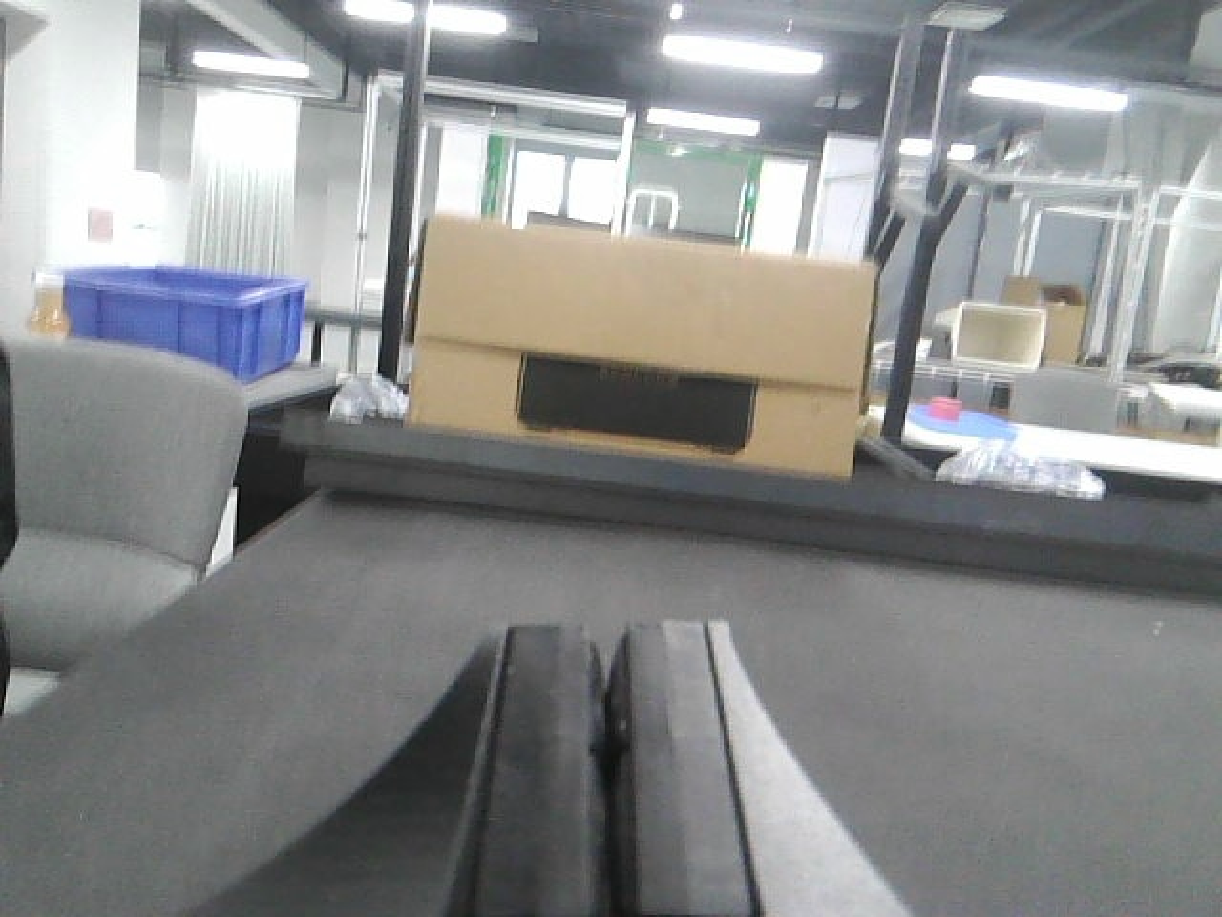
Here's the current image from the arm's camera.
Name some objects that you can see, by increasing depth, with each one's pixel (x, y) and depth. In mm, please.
- cardboard box: [669, 348], 898 mm
- gray chair: [126, 457], 1143 mm
- blue plastic crate: [249, 327], 1437 mm

